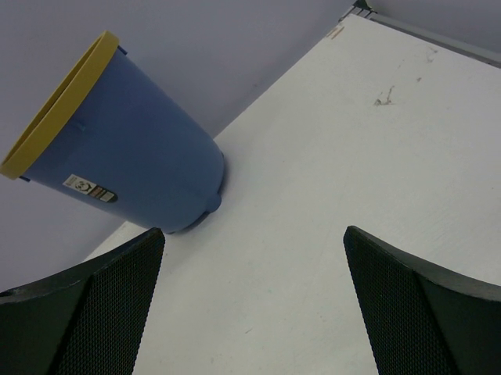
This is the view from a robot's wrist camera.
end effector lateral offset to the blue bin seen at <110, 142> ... 0.19 m left.
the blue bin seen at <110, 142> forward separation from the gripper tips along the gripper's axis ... 0.22 m.
